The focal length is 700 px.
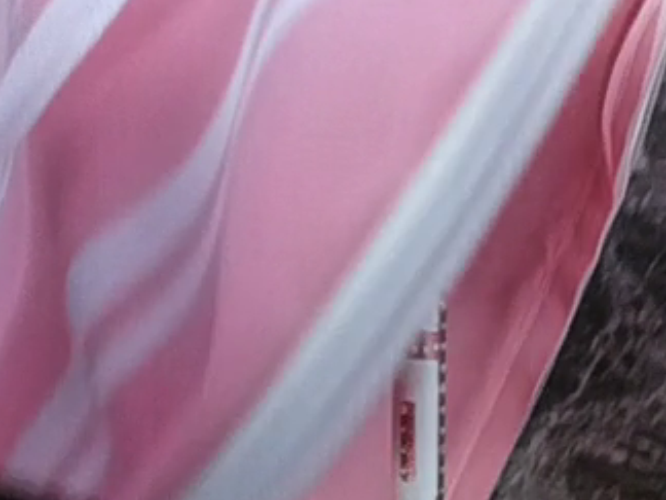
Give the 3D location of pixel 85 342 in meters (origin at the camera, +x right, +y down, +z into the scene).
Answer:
(-0.062, 0.023, 0.169)

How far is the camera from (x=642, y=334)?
148mm

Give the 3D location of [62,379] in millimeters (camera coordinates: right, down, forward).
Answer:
(-69, 33, 170)

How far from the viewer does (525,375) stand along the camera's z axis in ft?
0.502

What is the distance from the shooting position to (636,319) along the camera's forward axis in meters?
0.149

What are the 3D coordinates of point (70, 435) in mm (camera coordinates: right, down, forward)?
(-68, 47, 169)

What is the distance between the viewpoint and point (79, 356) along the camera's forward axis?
169mm

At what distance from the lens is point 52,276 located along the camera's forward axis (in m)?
0.172

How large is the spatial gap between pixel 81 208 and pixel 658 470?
0.499 feet

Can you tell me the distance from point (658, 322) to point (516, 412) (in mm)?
38

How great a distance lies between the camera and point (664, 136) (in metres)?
0.154

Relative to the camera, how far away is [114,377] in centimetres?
16.8

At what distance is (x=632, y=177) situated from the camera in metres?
0.155

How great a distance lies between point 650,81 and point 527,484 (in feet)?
0.329

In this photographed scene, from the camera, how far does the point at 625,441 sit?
144 millimetres
